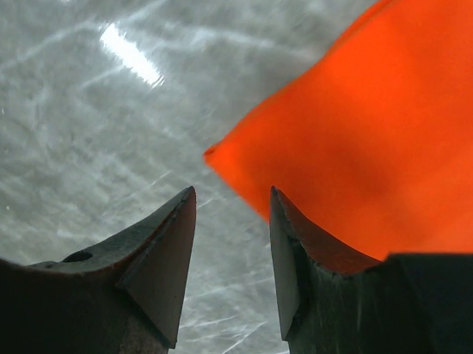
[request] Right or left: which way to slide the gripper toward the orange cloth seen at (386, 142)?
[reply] The answer is right.
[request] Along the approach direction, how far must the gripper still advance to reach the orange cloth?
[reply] 44 mm.
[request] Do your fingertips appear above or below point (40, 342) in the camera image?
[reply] In the camera image, the fingertips are above point (40, 342).
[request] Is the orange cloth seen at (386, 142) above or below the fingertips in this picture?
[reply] The orange cloth seen at (386, 142) appears above the fingertips in the picture.
